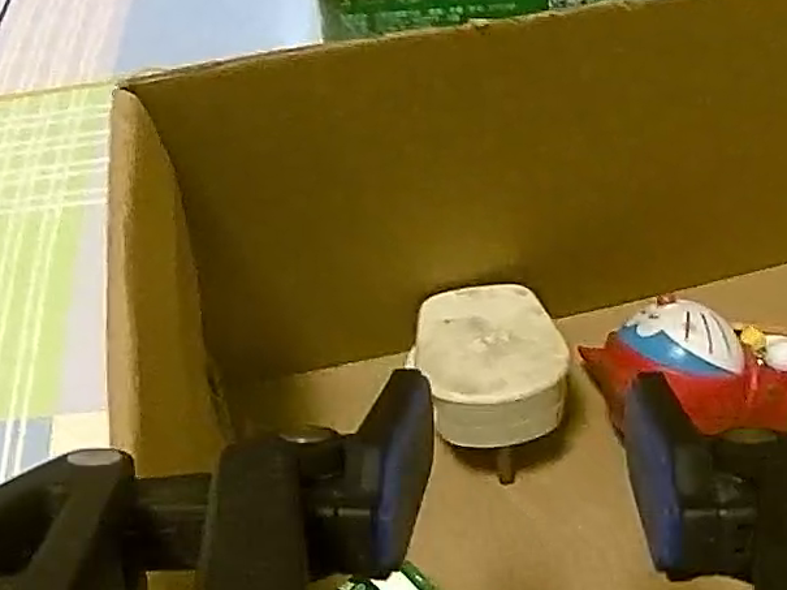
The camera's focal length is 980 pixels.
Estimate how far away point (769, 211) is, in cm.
31.8
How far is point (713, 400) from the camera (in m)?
0.27
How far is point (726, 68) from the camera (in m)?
0.26
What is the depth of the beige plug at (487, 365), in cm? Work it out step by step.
Physical size ≈ 5.4 cm
Edge pixels: (421, 306), (557, 426)
Apparent size = sqrt((557 - 421)^2 + (426 - 306)^2) = 181 px
Distance from the camera = focal length * physical size / apparent size = 980 * 5.4 / 181 = 29.2 cm
